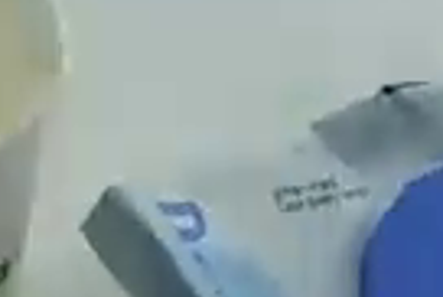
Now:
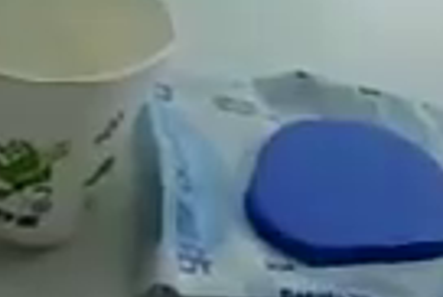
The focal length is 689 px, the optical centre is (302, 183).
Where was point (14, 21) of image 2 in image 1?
out of view
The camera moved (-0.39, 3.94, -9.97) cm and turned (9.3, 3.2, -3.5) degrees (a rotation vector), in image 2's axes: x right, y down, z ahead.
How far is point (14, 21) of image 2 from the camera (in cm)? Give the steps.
Match in image 1: out of view, so can't triangulate
Estimated depth ≈ 20.9 cm
